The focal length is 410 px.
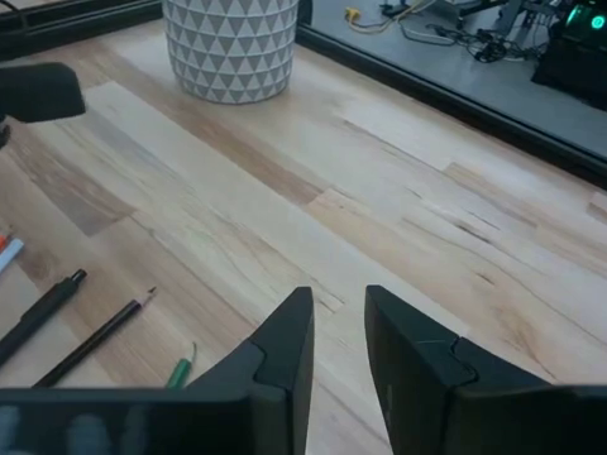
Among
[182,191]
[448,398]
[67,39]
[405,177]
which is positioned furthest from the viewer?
[67,39]

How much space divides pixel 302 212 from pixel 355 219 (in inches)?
1.68

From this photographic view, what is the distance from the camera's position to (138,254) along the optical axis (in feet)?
0.935

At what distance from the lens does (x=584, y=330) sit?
0.277m

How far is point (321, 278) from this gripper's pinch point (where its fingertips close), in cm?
17.7

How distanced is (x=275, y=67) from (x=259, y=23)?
53 millimetres

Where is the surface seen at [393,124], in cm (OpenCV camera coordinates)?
(9.5, -10.8, 43.1)

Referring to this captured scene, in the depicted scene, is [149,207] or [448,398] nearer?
[448,398]

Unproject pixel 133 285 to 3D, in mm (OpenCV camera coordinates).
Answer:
(-112, 38, 268)

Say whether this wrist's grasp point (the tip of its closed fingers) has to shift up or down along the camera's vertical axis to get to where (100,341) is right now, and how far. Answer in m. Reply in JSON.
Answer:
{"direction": "down", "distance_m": 0.048}

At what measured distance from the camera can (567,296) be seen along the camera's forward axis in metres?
0.296

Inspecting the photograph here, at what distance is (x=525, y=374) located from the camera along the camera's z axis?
0.205ft

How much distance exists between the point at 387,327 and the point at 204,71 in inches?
14.75

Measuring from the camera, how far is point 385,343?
0.298 feet

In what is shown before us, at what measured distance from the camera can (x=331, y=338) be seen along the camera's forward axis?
25.5 centimetres

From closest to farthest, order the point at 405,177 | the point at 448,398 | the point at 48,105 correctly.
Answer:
the point at 448,398 < the point at 48,105 < the point at 405,177

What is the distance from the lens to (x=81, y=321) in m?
0.246

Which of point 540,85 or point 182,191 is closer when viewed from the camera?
point 182,191

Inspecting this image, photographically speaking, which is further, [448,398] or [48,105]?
[48,105]

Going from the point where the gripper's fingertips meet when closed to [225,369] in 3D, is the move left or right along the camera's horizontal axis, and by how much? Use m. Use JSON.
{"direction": "left", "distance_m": 0.022}

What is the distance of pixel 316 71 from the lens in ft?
1.624

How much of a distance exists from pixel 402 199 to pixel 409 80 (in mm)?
191

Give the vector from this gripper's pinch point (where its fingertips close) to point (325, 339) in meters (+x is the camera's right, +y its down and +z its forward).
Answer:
(0.004, 0.050, 0.145)

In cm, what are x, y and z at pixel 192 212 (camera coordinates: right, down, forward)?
(-8.5, -1.1, 31.6)

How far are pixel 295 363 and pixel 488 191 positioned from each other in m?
0.350

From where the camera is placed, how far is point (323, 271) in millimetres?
291

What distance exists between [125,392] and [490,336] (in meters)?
0.275
